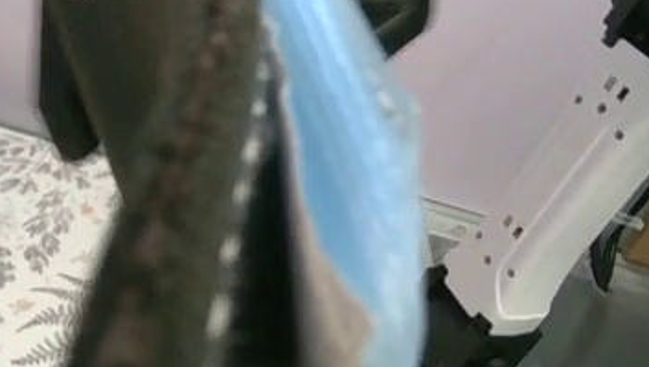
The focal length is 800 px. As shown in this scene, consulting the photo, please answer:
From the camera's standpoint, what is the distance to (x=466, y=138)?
85.7 centimetres

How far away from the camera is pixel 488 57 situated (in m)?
0.799

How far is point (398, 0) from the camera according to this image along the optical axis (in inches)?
6.67

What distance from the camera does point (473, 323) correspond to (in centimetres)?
52.9

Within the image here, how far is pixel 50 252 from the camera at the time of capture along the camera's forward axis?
0.640 metres

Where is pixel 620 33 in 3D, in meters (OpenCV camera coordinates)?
(0.162, -0.083, 0.452)

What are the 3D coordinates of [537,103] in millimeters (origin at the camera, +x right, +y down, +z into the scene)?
(216, -82, 831)

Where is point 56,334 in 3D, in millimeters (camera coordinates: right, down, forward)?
(-201, 113, 580)

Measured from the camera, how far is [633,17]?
0.443m

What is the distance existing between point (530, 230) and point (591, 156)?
0.196 ft

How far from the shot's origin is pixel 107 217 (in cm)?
69.7

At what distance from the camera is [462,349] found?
53.3cm

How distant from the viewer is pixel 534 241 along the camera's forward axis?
1.638 feet
